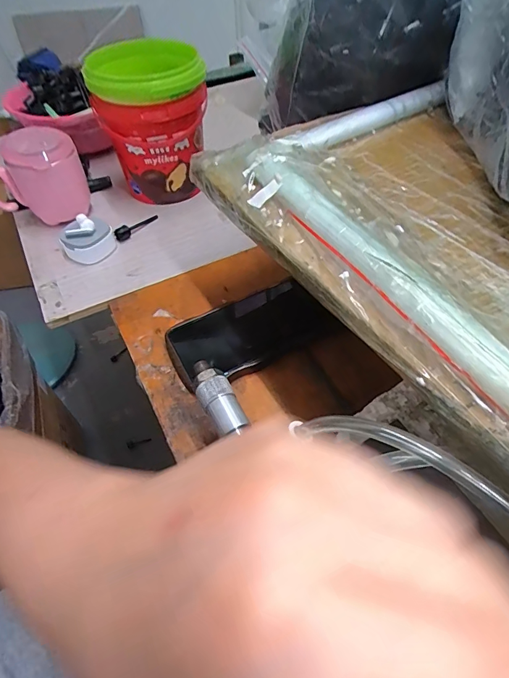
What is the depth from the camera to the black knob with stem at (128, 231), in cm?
51.5
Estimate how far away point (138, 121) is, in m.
0.47
